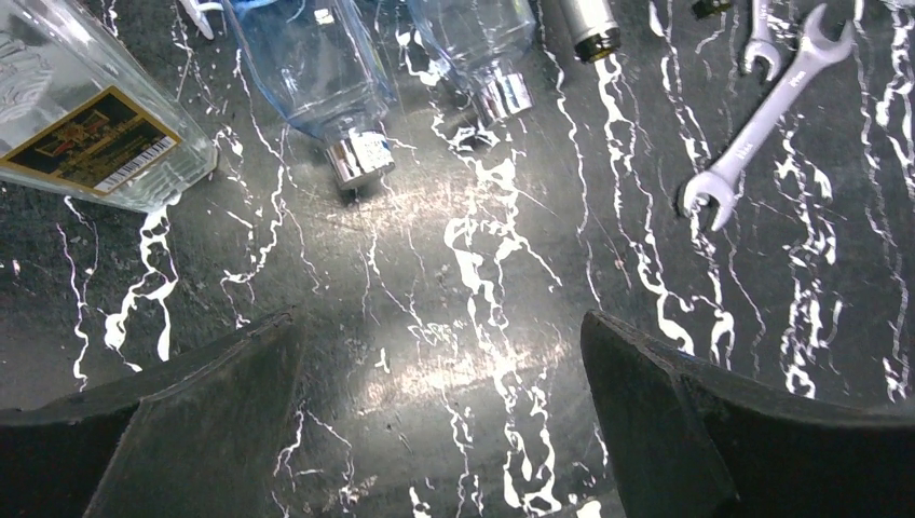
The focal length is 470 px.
I need the approach-axis distance from the fingertips to the small labelled bottle @ <315, 69>.
a) 3.4 in
b) 2.1 in
c) 5.4 in
d) 8.5 in
c) 5.4 in
Where does the black-and-gold label @ <96, 148> sit, left or right, with respect to the gripper?
a) right
b) left
b) left
Could you work out how far sideways the hand must move to line up with the small labelled bottle @ <315, 69>?
a) 2.5 in right
b) 2.5 in left
b) 2.5 in left
How far must I push the gripper forward so the fingertips line up with the black-and-gold label @ <96, 148>?
a) 2.7 in
b) 1.5 in
c) 4.8 in
d) 8.8 in
a) 2.7 in
